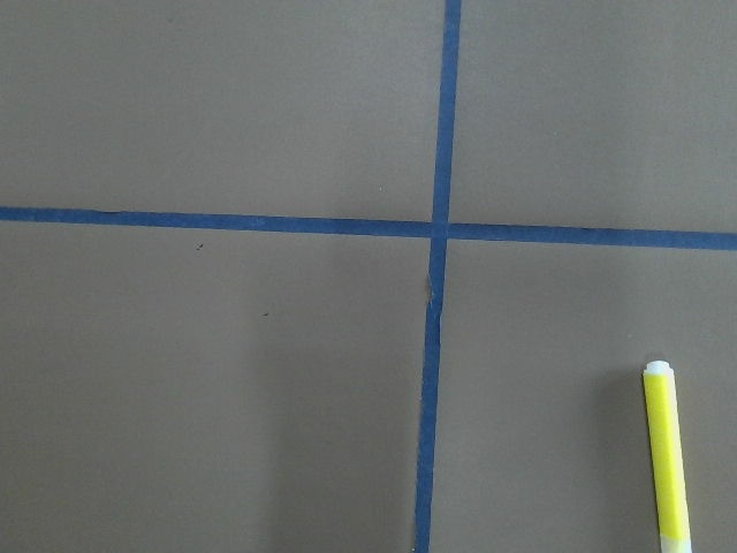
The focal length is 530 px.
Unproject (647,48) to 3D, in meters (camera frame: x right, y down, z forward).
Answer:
(0.172, -0.139, 0.328)

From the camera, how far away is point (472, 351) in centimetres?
33.2

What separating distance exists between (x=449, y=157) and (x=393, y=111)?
0.048m

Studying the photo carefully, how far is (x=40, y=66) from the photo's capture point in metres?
0.388

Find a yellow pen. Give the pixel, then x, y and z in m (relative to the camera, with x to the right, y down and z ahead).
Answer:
(667, 455), at (0.170, 0.103, 0.303)

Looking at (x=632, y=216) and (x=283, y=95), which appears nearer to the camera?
(x=632, y=216)

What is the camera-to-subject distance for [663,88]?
32.5cm

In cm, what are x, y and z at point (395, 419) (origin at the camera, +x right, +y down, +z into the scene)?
(1.6, 9.2, 33.6)

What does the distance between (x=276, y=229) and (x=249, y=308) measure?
5.5 centimetres

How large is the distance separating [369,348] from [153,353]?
0.148 m

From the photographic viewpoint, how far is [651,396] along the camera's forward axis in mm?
308

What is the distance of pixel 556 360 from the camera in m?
0.325

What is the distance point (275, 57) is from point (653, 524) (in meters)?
0.378

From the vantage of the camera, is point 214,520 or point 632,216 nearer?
point 632,216

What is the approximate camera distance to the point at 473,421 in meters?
0.329

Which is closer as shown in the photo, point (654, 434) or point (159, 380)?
point (654, 434)

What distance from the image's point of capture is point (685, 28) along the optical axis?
0.325m

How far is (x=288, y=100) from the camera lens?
35.9 centimetres
